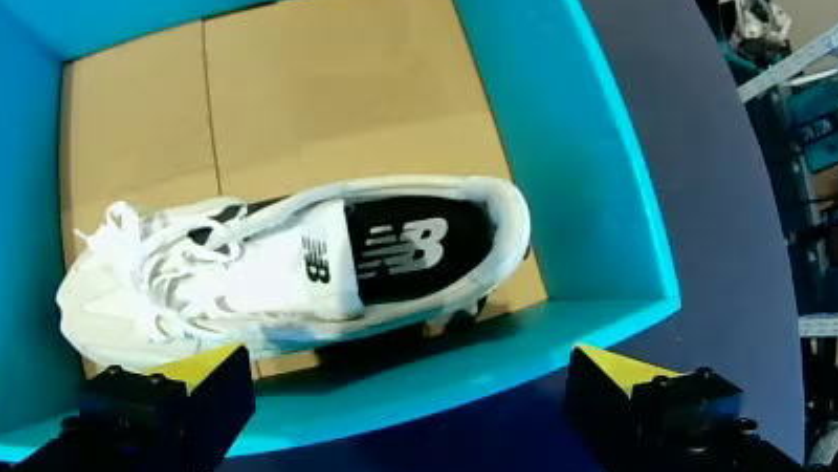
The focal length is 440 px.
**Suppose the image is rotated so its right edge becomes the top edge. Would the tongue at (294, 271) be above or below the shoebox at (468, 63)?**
below

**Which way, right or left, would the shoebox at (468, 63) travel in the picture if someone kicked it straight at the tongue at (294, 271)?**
left

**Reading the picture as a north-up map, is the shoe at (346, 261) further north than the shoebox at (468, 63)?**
no

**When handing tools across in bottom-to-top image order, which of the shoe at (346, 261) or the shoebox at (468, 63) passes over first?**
the shoe

